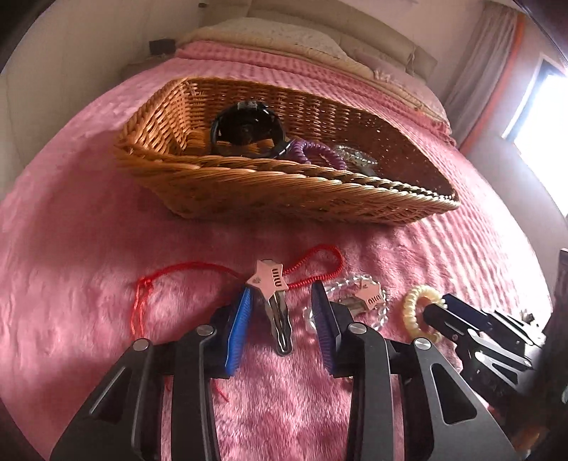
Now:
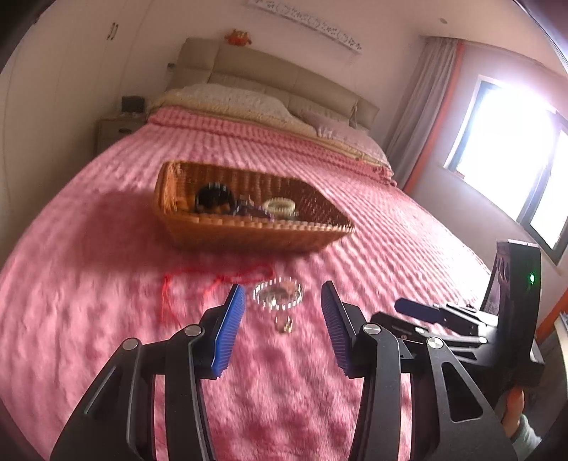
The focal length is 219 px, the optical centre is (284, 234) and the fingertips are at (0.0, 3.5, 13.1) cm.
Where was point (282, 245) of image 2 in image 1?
[358, 215]
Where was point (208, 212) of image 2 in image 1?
[235, 151]
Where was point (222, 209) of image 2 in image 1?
[260, 146]
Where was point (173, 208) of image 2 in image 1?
[177, 146]
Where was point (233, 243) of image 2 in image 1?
[276, 208]
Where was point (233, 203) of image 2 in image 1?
[280, 136]
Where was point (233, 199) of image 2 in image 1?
[279, 131]
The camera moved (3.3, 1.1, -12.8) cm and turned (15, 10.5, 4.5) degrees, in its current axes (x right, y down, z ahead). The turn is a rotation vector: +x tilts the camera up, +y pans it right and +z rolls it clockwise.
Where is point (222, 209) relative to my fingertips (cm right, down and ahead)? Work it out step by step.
Match in image 1: (260, 146)
Lens distortion: small
Corrected for the turn = (260, 146) rotated by (-15, -10.5, -4.5) degrees = (216, 209)
Shift in x = 216 - 222 = -6 px, too small to triangulate
Depth: about 29.7 cm
Right of the camera: about -8.7 cm
Down from the camera: about -3.5 cm
Offset = (right, down, depth) - fingertips = (-8.7, -3.5, 29.7) - (0.0, 3.5, 13.1) = (-8.7, -7.0, 16.6) cm
Is that point where the fingertips would close? no
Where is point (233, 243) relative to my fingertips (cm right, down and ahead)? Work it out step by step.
Match in image 1: (276, 208)
Lens distortion: small
Corrected for the turn = (276, 208) rotated by (-15, -10.5, -4.5) degrees = (235, 268)
Shift in y = 268 - 243 = 25 px
Pixels from centre = 268 - 234 = 34 px
Depth = (focal length * move down - pixels from centre * move ahead) / shift = (219 * 1.1 - 34 * (-12.8)) / 25 = (240.9 - (-435.2)) / 25 = 676.1 / 25 = 27.0 cm
Right of the camera = (x - centre x) * depth / focal length = (233 - 284) * 27.0 / 219 = -6.3 cm
Down from the camera = (y - centre y) * depth / focal length = (243 - 234) * 27.0 / 219 = 1.1 cm
Offset = (right, down, depth) - fingertips = (-6.3, 1.1, 27.0) - (0.0, 3.5, 13.1) = (-6.3, -2.4, 13.9) cm
Is that point where the fingertips would close? no
